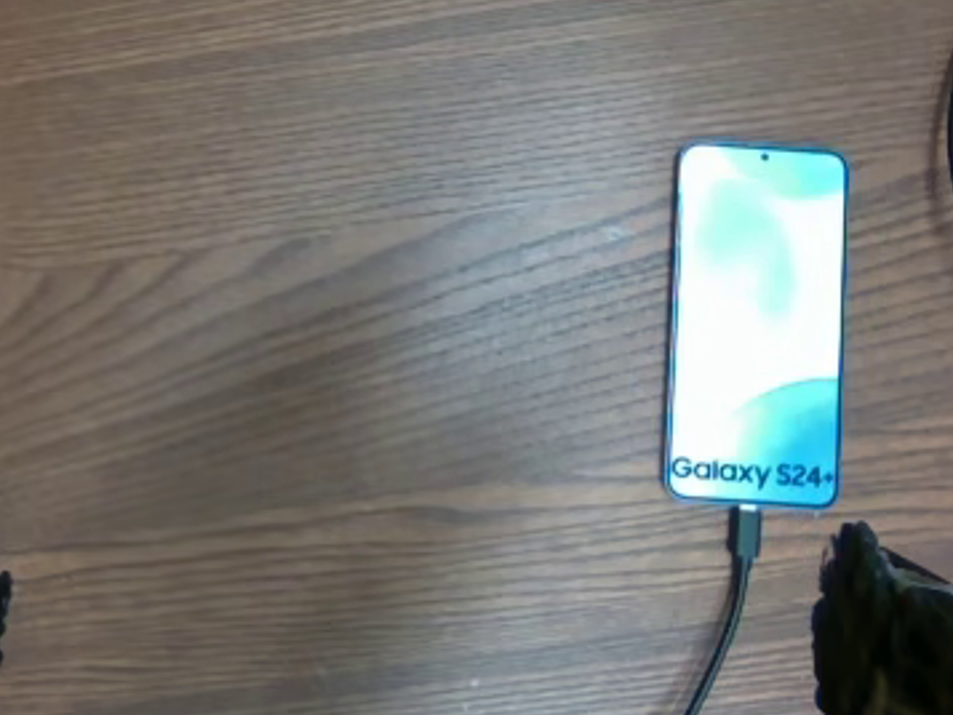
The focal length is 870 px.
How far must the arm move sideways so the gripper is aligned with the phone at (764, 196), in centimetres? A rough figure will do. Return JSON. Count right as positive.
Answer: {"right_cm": 15}
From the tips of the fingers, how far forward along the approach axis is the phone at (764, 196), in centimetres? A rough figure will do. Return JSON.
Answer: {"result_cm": 29}
